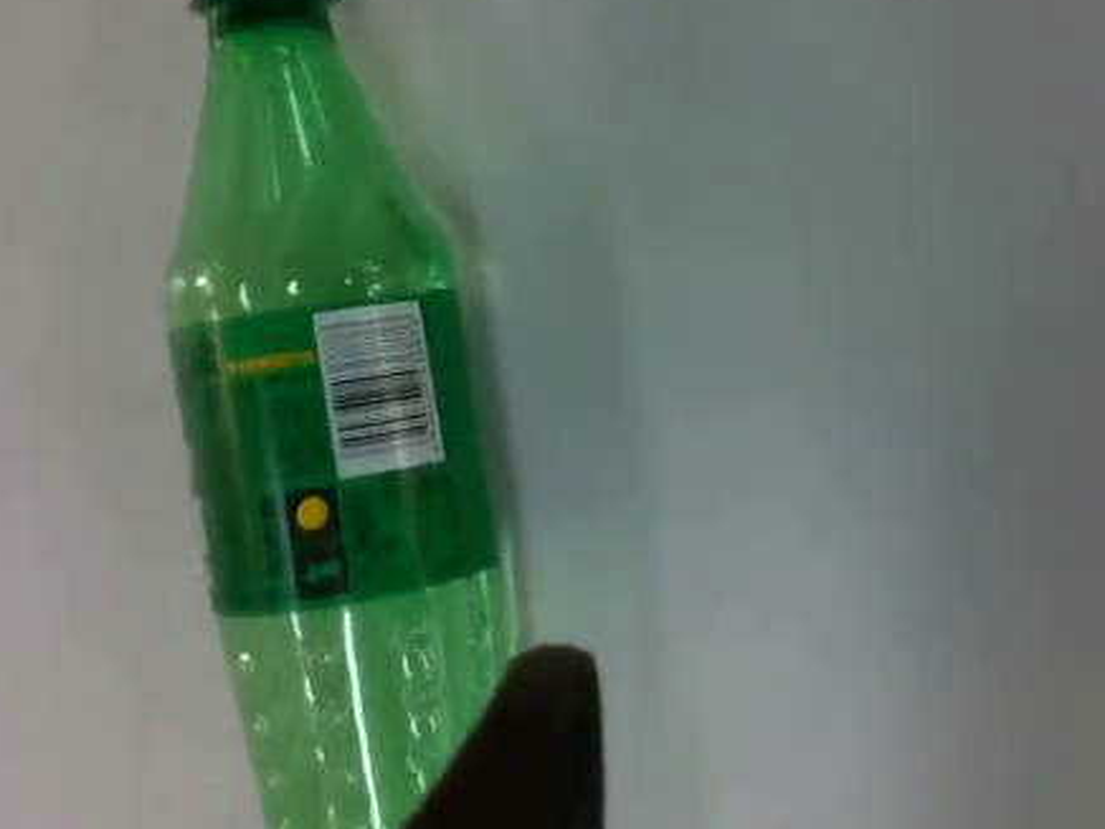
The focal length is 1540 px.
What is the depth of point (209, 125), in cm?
33.9
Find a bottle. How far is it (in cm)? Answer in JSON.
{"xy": [361, 602], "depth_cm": 31.1}
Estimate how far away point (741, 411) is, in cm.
36.1
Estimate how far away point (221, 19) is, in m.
0.34
